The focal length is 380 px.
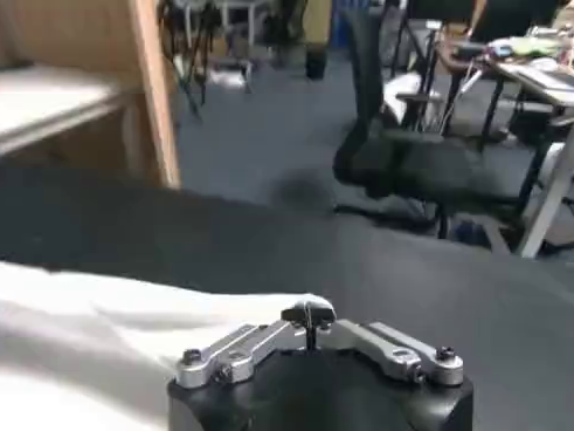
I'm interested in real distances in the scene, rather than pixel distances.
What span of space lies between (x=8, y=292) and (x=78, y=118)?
0.751 meters

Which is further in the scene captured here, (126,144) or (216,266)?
(126,144)

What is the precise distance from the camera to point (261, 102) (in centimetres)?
397.5

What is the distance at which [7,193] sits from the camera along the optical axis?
1.703 feet

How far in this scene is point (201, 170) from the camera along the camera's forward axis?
2.560m

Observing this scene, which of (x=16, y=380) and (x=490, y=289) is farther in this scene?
(x=490, y=289)

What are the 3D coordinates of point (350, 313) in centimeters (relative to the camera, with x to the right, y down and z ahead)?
(5.9, 9.1, 35.3)

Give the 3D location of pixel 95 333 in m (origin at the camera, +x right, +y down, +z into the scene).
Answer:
(-0.151, 0.092, 0.297)

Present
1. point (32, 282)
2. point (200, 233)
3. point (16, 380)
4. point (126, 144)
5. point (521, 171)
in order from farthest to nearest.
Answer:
point (521, 171) → point (126, 144) → point (200, 233) → point (32, 282) → point (16, 380)

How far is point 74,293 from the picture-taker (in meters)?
0.326

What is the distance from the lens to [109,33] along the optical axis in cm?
130.9

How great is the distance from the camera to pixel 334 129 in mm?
3429

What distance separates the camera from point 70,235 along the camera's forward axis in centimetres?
43.9

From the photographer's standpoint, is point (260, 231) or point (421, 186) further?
point (421, 186)

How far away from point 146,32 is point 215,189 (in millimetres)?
1407

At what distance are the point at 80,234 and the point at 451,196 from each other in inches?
52.18

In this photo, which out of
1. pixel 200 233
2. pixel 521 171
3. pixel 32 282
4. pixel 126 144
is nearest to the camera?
pixel 32 282

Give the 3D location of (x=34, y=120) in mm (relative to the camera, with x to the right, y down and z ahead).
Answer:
(-549, -207, 824)

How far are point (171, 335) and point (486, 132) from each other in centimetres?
338.1

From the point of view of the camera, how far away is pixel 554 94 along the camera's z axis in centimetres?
125.9

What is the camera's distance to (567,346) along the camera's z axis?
0.329m

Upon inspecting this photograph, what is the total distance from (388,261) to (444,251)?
0.247 feet

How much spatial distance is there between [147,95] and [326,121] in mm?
2778
